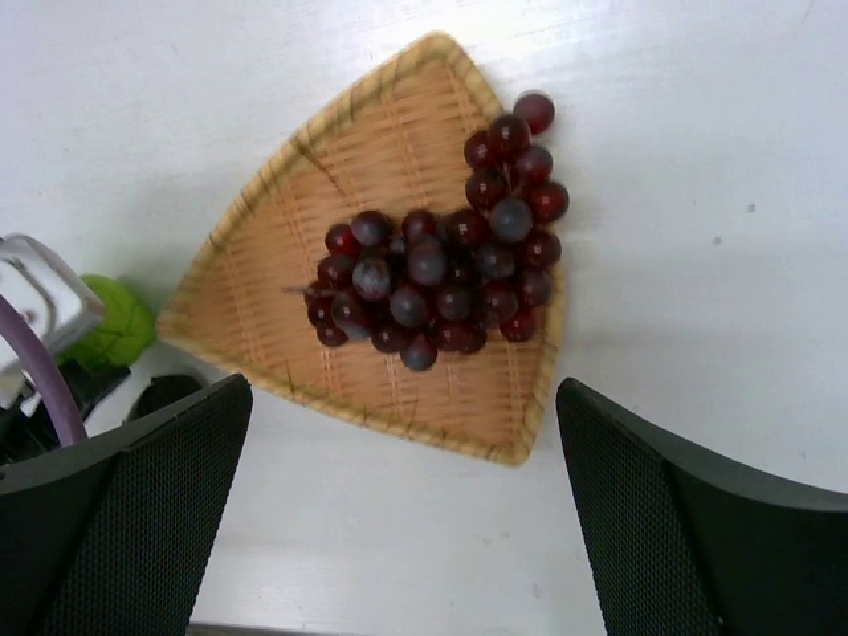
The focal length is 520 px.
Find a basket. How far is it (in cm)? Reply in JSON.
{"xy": [380, 149], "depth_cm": 28.2}
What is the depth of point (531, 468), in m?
0.344
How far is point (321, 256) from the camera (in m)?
0.312
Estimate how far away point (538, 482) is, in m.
0.346
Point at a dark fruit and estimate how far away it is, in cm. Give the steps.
Pixel: (534, 106)
Edges: (523, 95), (549, 125)
Size in the image = sqrt((549 - 523)^2 + (125 - 95)^2) = 40 px
Physical size: about 1.9 cm
Distance from the camera = focal length * physical size / size in the image = 520 * 1.9 / 40 = 24.7 cm
